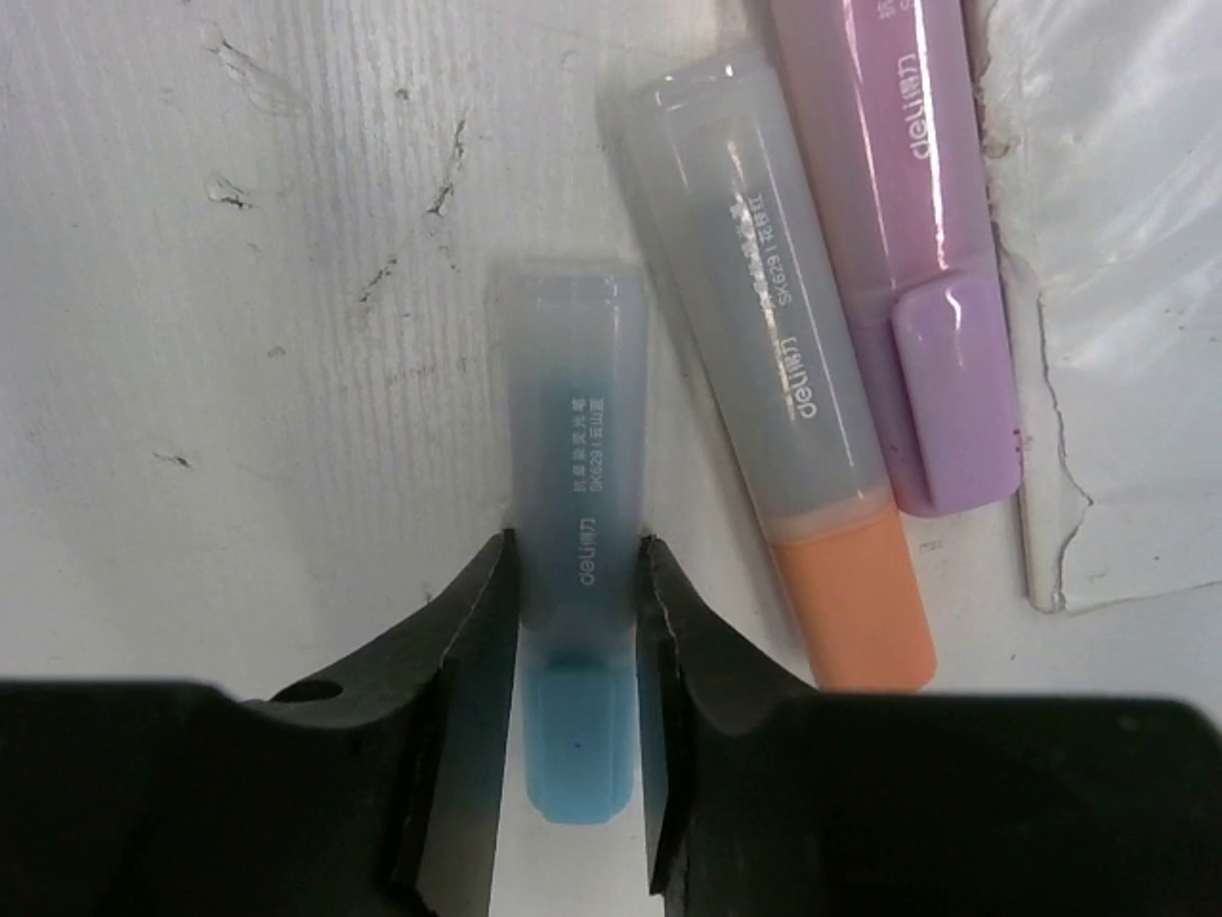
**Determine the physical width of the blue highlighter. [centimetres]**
The estimated width of the blue highlighter is 2.2 cm.

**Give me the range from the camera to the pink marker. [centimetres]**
In this image, the depth of the pink marker is roughly 10.3 cm.

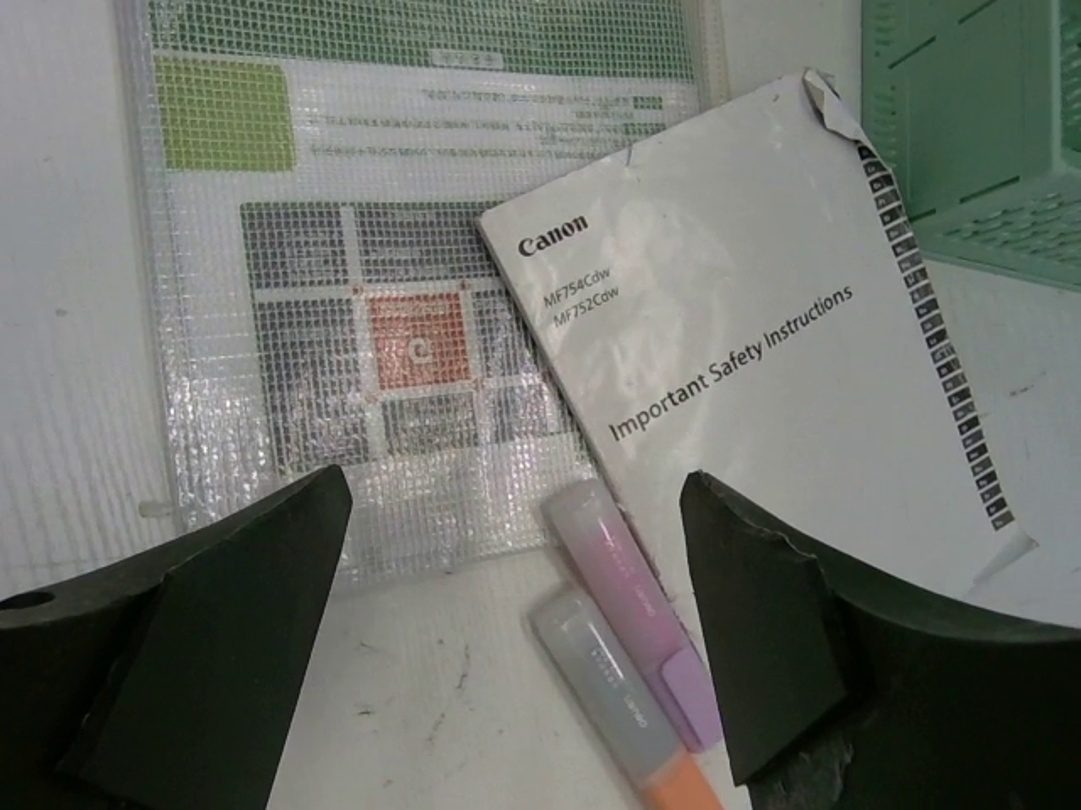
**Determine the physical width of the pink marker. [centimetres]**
The estimated width of the pink marker is 2.3 cm.

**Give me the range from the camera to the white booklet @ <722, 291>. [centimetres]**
In this image, the depth of the white booklet @ <722, 291> is roughly 27.1 cm.

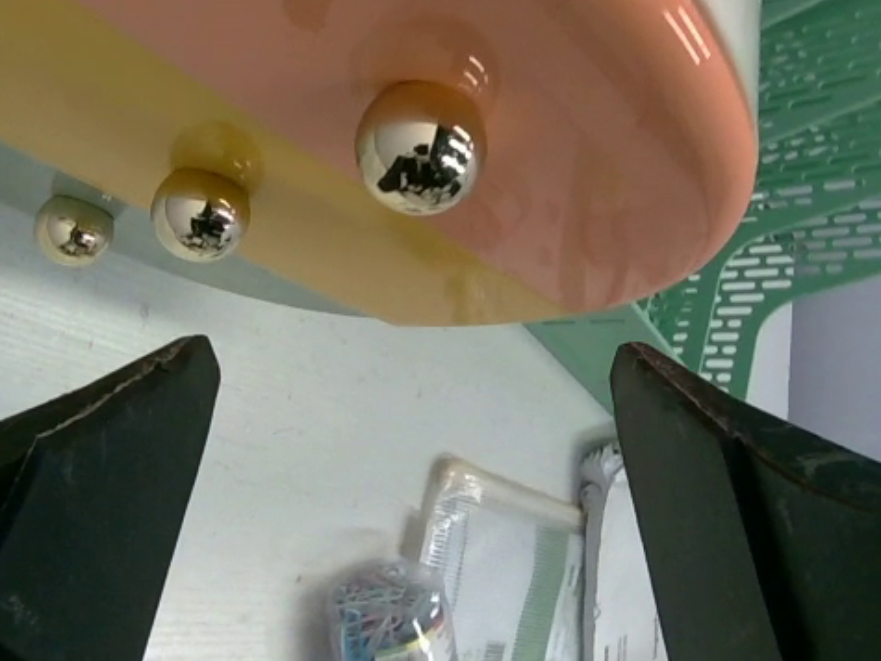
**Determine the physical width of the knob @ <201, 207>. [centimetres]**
The estimated width of the knob @ <201, 207> is 2.2 cm.

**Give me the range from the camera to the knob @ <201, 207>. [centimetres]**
In this image, the depth of the knob @ <201, 207> is roughly 16.8 cm.

